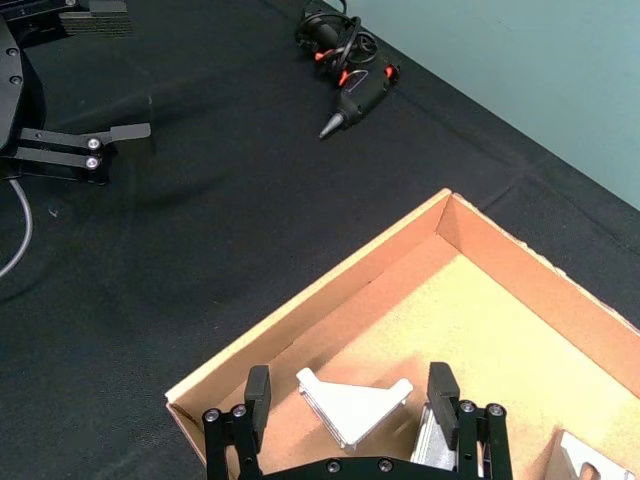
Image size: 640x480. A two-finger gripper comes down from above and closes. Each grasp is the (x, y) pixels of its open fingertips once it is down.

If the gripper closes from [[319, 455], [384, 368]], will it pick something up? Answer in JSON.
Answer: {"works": true}

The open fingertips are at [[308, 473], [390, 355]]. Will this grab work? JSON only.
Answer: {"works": true}

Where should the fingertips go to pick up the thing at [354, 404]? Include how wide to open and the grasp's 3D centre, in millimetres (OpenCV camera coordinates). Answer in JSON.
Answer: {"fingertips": [[345, 477], [349, 377]], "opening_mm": 47, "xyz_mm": [14, 93, 198]}

